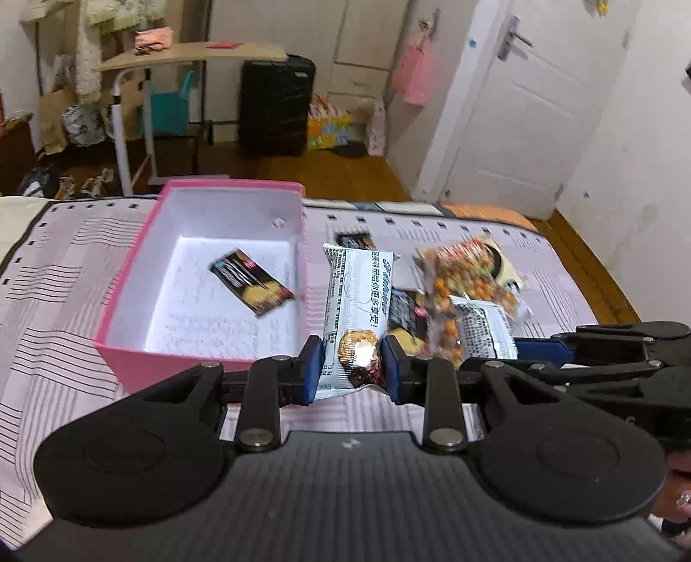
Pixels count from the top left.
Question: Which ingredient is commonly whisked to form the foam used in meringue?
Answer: Egg whites.

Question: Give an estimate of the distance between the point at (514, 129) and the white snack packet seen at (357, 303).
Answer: Around 152.9 centimetres

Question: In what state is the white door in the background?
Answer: It is shut.

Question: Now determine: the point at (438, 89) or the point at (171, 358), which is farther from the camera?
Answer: The point at (438, 89)

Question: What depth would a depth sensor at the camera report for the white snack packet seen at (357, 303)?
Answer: Around 15.3 centimetres

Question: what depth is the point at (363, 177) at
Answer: Around 157.6 centimetres

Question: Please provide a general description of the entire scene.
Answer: A black gripper holds a packaged snack above a surface covered with a striped, light-coloured cloth. A pink-edged box containing a dark packet stands on the left, and further snack packets lie on the right. In the background are a small table, a black suitcase, assorted bags and a white door.

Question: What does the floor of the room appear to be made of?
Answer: The floor appears to be made of brown wood or a wood-like material.

